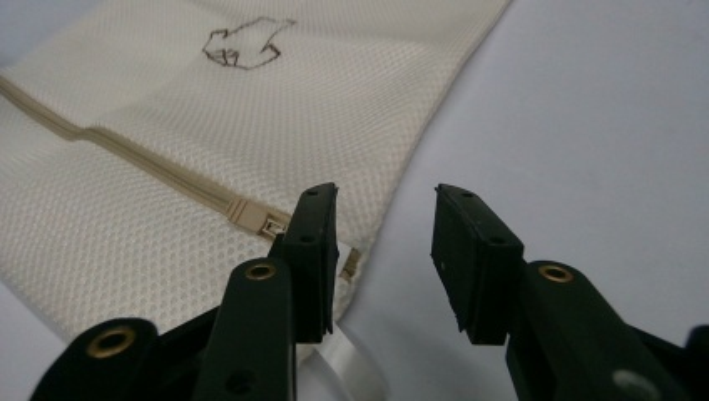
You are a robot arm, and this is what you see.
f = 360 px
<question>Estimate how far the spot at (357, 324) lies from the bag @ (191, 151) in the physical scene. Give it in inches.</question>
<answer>4.8 inches</answer>
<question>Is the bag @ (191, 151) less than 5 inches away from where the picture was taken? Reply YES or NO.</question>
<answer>NO</answer>
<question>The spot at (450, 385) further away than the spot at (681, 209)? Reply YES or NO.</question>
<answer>NO</answer>
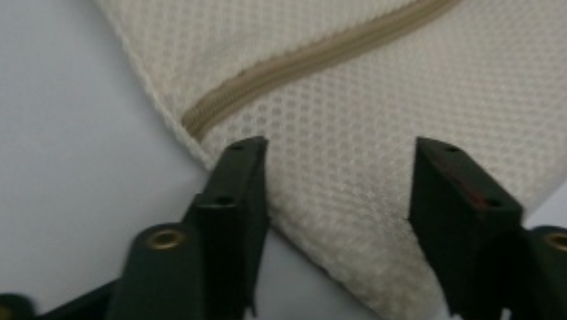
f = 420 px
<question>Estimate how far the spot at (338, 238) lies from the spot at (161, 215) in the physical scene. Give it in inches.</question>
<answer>2.4 inches</answer>
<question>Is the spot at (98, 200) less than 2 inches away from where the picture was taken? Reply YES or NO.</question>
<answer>NO</answer>
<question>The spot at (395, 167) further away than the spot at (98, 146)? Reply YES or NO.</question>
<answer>NO</answer>
